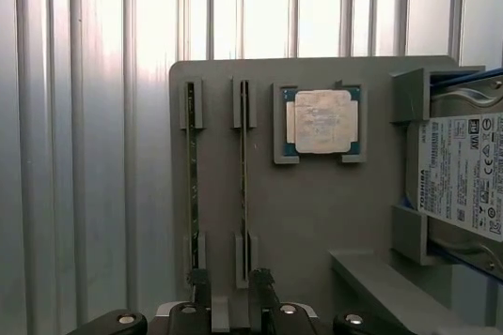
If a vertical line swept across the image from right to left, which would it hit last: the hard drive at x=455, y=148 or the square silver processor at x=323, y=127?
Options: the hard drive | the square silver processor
the square silver processor

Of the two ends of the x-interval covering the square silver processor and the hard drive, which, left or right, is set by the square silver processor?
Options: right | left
left

